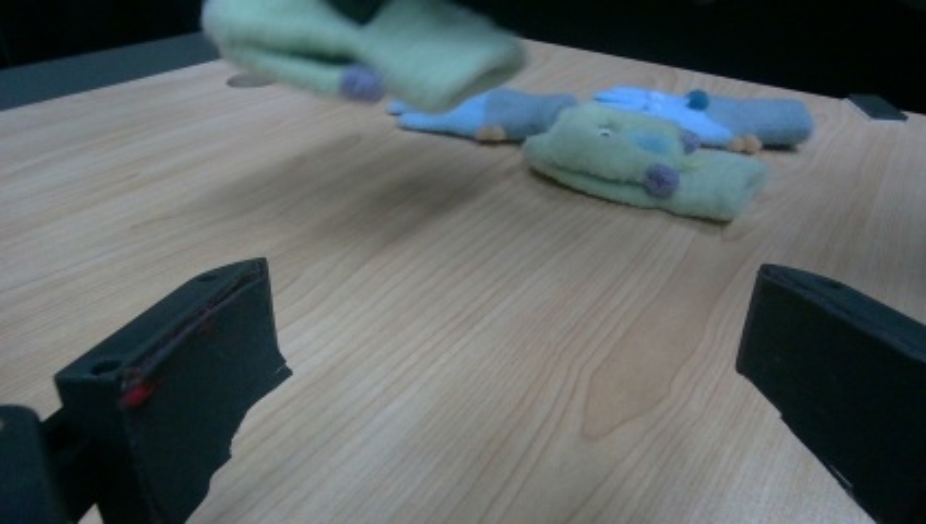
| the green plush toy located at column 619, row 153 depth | 23.6cm |
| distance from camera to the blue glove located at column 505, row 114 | 30.3cm |
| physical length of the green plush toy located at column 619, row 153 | 11.4cm |
